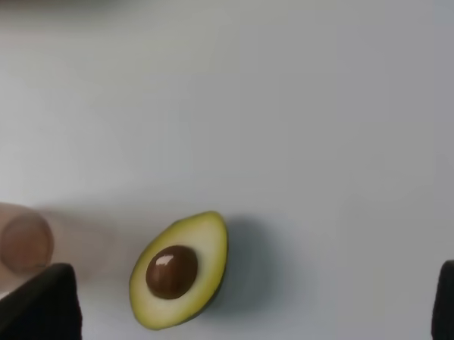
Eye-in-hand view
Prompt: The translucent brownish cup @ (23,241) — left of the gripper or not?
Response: Yes.

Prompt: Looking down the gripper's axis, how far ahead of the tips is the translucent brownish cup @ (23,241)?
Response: About 0.161 m.

